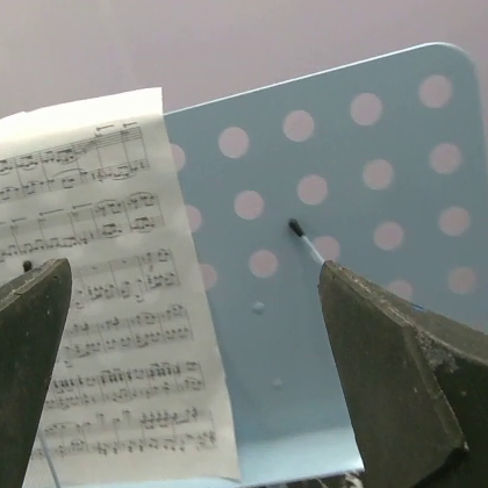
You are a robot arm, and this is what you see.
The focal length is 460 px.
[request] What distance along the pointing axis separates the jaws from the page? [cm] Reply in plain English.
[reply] The page is 13.1 centimeters ahead.
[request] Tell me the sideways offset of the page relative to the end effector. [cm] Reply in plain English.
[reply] It's 8.5 centimeters to the left.
